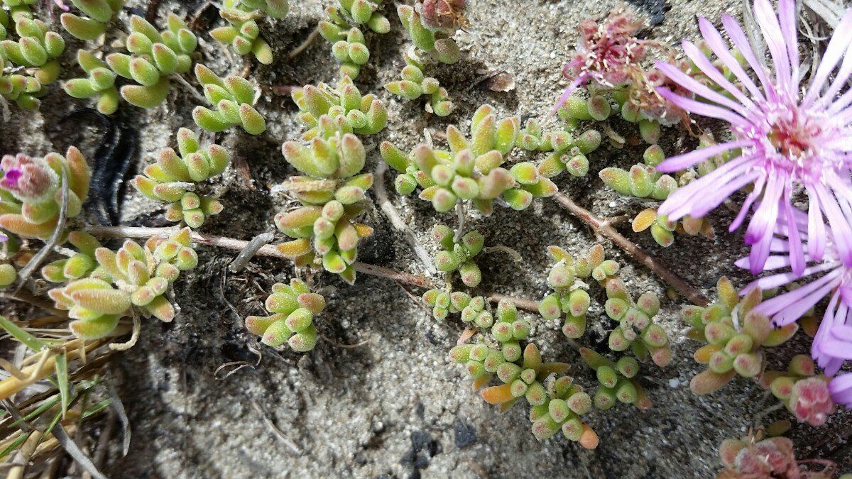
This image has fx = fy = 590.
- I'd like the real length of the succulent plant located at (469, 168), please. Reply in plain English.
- The span of the succulent plant located at (469, 168) along its longest direction is 2.8 cm.
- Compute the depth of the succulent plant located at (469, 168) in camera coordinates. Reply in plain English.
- The depth of the succulent plant located at (469, 168) is 9.1 cm.
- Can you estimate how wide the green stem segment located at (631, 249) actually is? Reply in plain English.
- The green stem segment located at (631, 249) is roughly 0.2 cm across.
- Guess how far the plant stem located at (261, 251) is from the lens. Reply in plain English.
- Seen from the camera, the plant stem located at (261, 251) lies at a depth of 11.2 cm.
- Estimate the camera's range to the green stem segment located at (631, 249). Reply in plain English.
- Along the camera's viewing axis, the green stem segment located at (631, 249) is 11.2 cm out.
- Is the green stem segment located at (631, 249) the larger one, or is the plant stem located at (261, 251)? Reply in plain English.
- Comparing the real dimensions of the green stem segment located at (631, 249) and the plant stem located at (261, 251), the bigger is the plant stem.
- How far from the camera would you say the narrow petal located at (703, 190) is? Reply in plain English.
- From the lens, the narrow petal located at (703, 190) is about 9.3 cm away.
